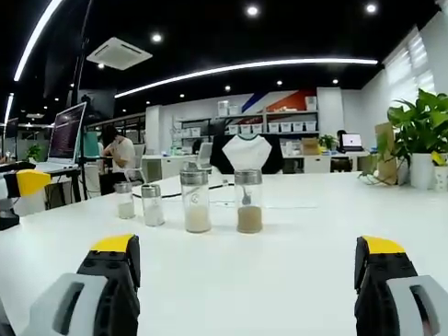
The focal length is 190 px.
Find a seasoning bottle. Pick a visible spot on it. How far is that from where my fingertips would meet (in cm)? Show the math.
Where the fingertips would meet: pixel (264, 230), depth: about 12.8 cm
Seasoning bottle: pixel (247, 179), depth: about 35.0 cm
Ahead = object depth - fingertip depth = 35.0 - 12.8 = 22.2 cm
Right of the fingertips: about -1.1 cm
Down from the fingertips: about -0.3 cm
Distance = sqrt(ahead^2 + right^2 + down^2) = sqrt(22.2^2 + (-1.1)^2 + (-0.3)^2) = 22.2 cm
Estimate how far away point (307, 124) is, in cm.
486.4
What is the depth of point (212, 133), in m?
3.926
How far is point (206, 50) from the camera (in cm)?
342.3
